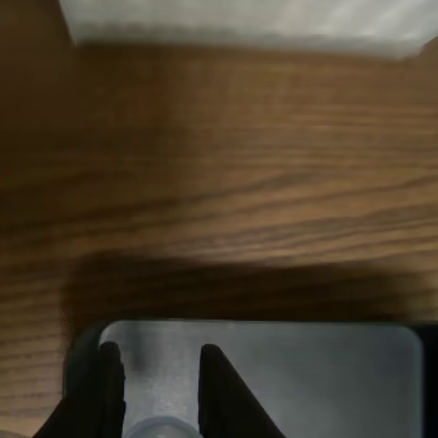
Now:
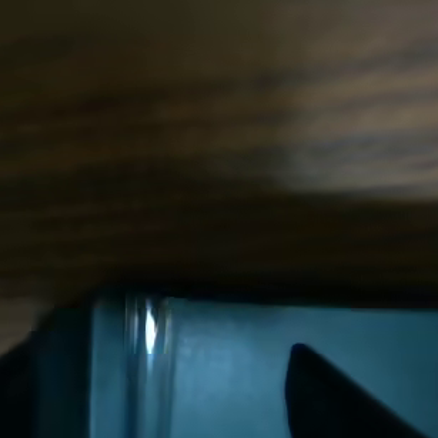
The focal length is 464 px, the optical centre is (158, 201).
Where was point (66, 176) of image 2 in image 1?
[78, 257]
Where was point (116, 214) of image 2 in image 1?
[109, 281]
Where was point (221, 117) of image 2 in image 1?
[172, 219]
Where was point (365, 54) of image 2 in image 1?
[255, 180]
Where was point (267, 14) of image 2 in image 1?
[196, 159]
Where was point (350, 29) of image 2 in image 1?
[244, 166]
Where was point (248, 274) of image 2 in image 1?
[194, 316]
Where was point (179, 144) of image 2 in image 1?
[147, 236]
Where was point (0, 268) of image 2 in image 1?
[35, 319]
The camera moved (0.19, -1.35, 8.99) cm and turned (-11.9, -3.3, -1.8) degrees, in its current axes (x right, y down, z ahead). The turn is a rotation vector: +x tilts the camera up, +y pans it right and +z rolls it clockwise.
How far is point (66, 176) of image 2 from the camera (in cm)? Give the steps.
Same point in image 1: (78, 257)
Lens distortion: small
With the camera's turn undone = (78, 257) rotated by (11.9, 3.3, 1.8) degrees = (105, 158)
Shift in x = 105 - 66 = 39 px
Pixels from centre = 105 - 158 = -53 px
Depth = (focal length * move right - pixels from centre * move ahead) / shift = (464 * 0.19 - (-53) * 8.99) / 39 = (88.16 - (-476.47)) / 39 = 564.63 / 39 = 14.5 cm
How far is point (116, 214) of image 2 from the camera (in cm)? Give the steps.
Same point in image 1: (109, 281)
Lens distortion: small
With the camera's turn undone = (109, 281) rotated by (11.9, 3.3, 1.8) degrees = (136, 183)
Shift in y = 183 - 214 = -31 px
Pixels from centre = 183 - 201 = -18 px
Depth = (focal length * move down - pixels from centre * move ahead) / shift = (464 * (-1.35) - (-18) * 8.99) / (-31) = (-626.4 - (-161.82)) / (-31) = -464.58 / (-31) = 15.0 cm
